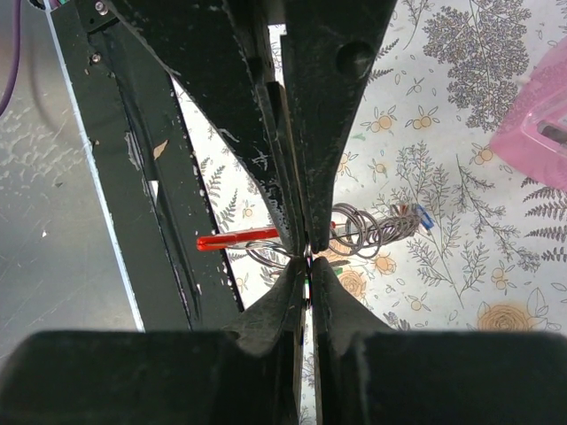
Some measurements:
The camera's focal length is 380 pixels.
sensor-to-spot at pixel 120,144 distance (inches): 18
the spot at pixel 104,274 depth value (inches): 18
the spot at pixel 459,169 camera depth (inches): 13
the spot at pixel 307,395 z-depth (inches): 15
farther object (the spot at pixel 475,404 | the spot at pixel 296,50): spot at pixel 296,50
